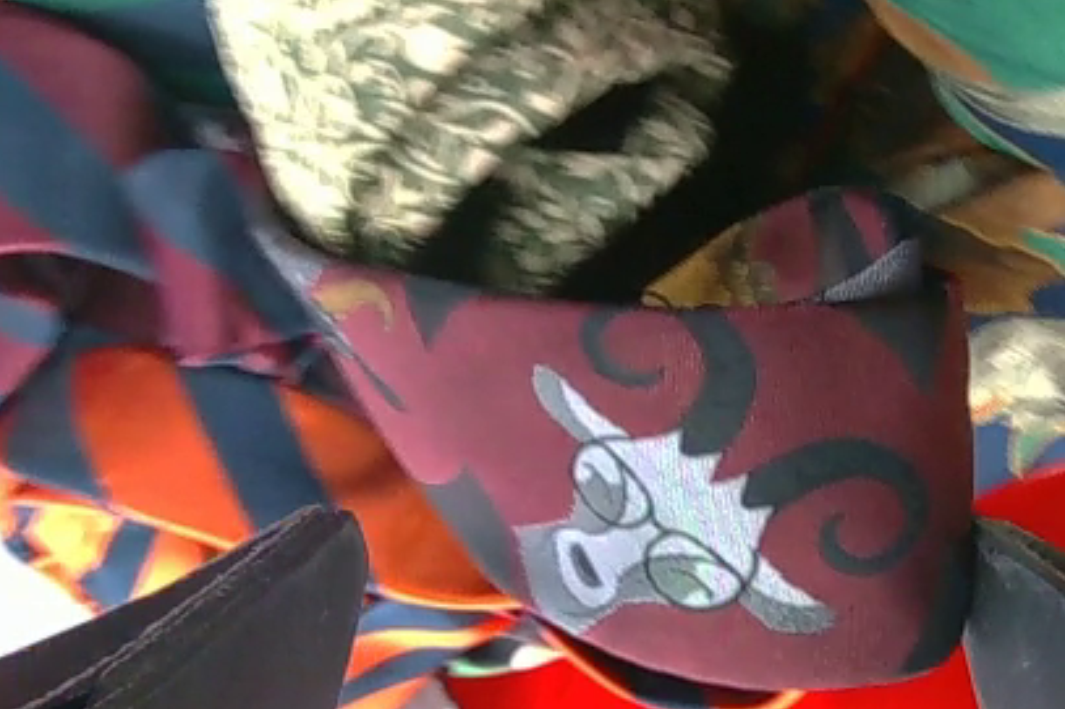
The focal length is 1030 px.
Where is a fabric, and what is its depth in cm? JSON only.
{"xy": [459, 14], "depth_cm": 12.0}
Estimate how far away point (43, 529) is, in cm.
27.2
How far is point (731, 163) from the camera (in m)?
0.201
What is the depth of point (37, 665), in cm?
8.6
